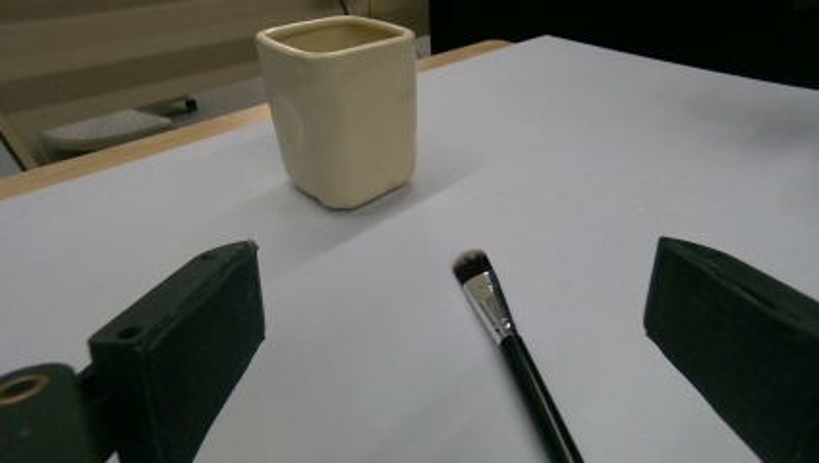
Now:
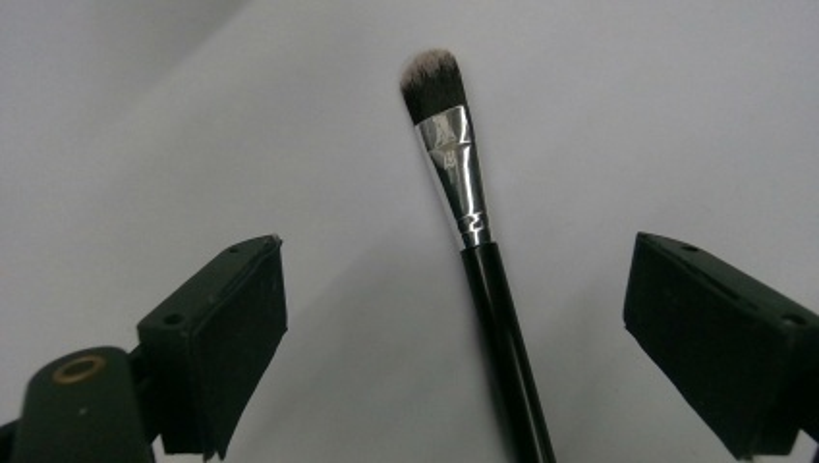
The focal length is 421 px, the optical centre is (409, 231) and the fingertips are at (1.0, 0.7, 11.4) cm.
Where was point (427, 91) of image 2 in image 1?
[469, 267]
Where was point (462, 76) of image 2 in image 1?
[490, 259]
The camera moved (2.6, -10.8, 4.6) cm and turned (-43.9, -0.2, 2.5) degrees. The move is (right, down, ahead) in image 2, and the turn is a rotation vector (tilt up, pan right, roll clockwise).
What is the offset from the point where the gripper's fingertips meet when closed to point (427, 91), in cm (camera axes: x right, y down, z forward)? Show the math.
Match in image 1: (469, 267)
Lens distortion: small
Corrected for the turn = (469, 267) rotated by (43.9, 0.2, -2.5) degrees = (481, -114)
Shift in y = -114 − 91 = -205 px
Pixels from centre = -114 − 231 = -345 px
Depth = (focal length × move down − pixels from centre × move ahead) / shift = (421 × (-10.8) − (-345) × 4.6) / (-205) = (-4546.8 − (-1587)) / (-205) = -2959.8 / (-205) = 14.4 cm
Right of the camera = (x − centre x) × depth / focal length = (427 − 409) × 14.4 / 421 = 0.6 cm
Down from the camera = (y − centre y) × depth / focal length = (91 − 231) × 14.4 / 421 = -4.8 cm
Offset = (right, down, depth) − fingertips = (0.6, -4.8, 14.4) − (1.0, 0.7, 11.4) = (-0.4, -5.5, 3.0) cm
Between the fingers? no
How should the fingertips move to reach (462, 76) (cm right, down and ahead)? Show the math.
Match in image 1: (490, 259)
Lens distortion: small
Corrected for the turn = (490, 259) rotated by (43.9, 0.2, -2.5) degrees = (510, -129)
Shift in y = -129 − 76 = -205 px
Pixels from centre = -129 − 231 = -360 px
Depth = (focal length × move down − pixels from centre × move ahead) / shift = (421 × (-10.8) − (-360) × 4.6) / (-205) = (-4546.8 − (-1656)) / (-205) = -2890.8 / (-205) = 14.1 cm
Right of the camera = (x − centre x) × depth / focal length = (462 − 409) × 14.1 / 421 = 1.8 cm
Down from the camera = (y − centre y) × depth / focal length = (76 − 231) × 14.1 / 421 = -5.2 cm
Offset = (right, down, depth) − fingertips = (1.8, -5.2, 14.1) − (1.0, 0.7, 11.4) = (0.8, -5.9, 2.7) cm
Between the fingers? no
